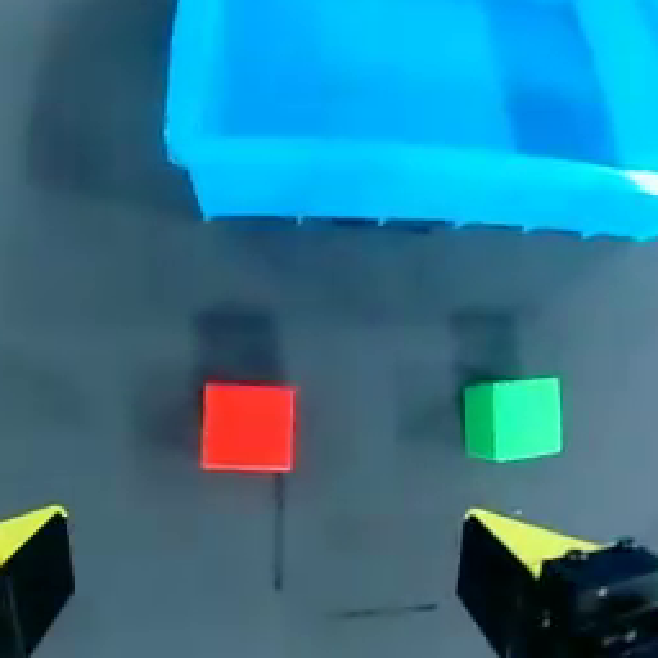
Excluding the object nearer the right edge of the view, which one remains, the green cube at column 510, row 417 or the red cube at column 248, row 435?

the red cube

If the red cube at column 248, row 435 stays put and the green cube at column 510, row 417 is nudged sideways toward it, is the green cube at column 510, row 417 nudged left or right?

left

